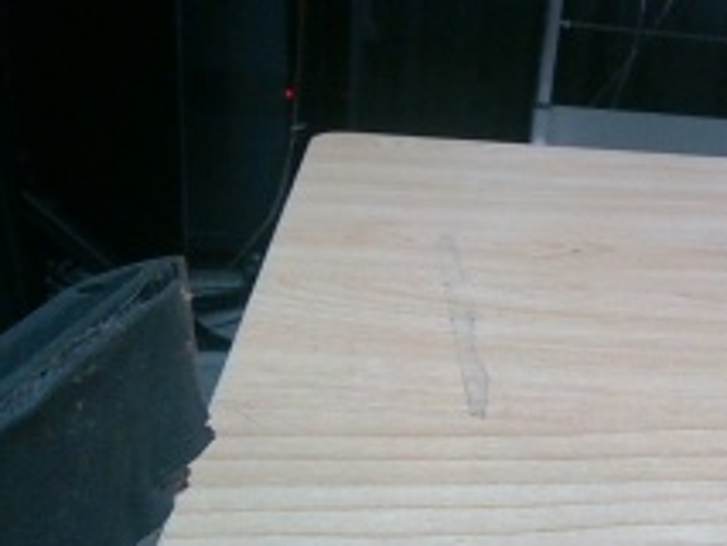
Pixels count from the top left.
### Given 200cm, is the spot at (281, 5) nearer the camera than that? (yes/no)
Yes.

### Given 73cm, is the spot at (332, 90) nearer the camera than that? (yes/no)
No.

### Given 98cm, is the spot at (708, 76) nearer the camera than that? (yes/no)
No.

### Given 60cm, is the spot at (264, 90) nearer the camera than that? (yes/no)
No.

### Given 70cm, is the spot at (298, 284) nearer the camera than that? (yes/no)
Yes.

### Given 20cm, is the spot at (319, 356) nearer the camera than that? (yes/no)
No.

